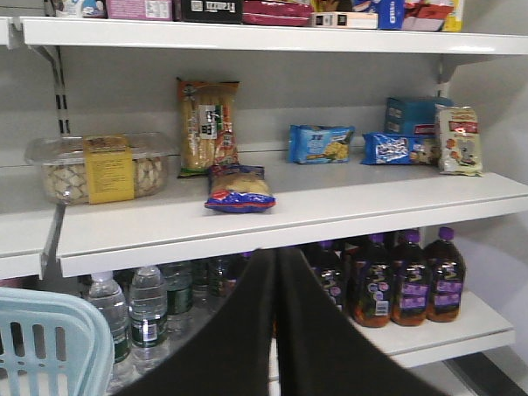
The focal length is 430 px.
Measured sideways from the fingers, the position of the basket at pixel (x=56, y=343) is 17.9 cm to the left.
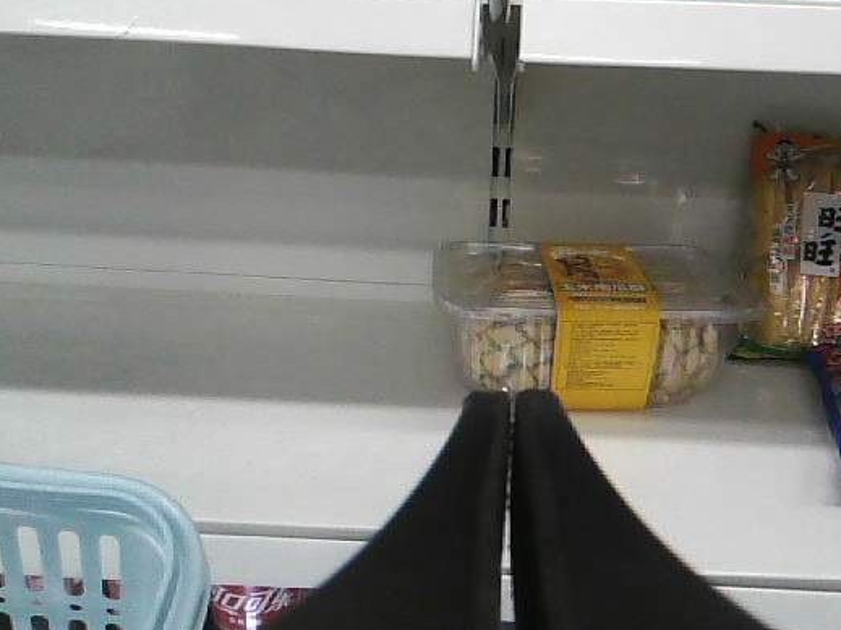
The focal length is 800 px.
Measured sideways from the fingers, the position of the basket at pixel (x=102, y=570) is 16.5 cm to the left.
